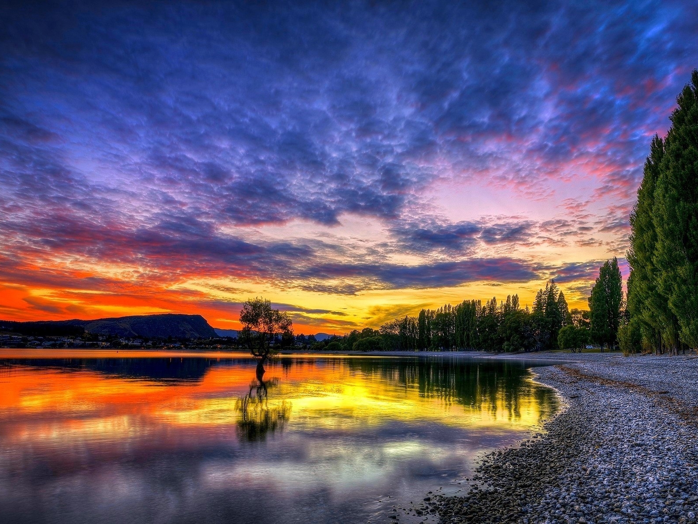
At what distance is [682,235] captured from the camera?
3982 cm

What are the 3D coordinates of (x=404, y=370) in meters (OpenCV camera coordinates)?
(9.93, 19.16, 69.75)

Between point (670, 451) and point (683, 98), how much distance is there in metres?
51.8

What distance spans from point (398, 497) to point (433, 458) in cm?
395

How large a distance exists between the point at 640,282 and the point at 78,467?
61546 millimetres

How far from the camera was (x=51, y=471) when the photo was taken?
1412 cm

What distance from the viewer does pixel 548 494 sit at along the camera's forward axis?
989cm

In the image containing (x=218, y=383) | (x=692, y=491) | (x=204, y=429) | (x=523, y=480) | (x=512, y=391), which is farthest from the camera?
(x=218, y=383)

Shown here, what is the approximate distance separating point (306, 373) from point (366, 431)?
153 feet

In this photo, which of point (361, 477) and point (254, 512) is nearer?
point (254, 512)

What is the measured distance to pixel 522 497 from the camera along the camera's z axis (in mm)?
10019

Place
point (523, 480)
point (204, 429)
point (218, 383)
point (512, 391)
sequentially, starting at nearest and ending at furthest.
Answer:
point (523, 480), point (204, 429), point (512, 391), point (218, 383)

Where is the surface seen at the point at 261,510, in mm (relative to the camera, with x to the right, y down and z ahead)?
(-2221, 6427, 10492)

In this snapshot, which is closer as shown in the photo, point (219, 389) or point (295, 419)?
point (295, 419)

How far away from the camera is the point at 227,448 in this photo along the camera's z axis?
1661cm

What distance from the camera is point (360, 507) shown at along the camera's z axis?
10391 mm

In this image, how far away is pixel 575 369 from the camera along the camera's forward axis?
5339cm

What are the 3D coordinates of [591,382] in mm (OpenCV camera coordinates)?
(22990, 11369, 36339)

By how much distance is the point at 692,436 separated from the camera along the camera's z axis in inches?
529

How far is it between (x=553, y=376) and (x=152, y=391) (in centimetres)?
4289

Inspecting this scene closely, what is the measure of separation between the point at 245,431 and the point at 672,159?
4993 cm

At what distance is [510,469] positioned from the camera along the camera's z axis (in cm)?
1259

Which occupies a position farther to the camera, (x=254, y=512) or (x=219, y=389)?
(x=219, y=389)
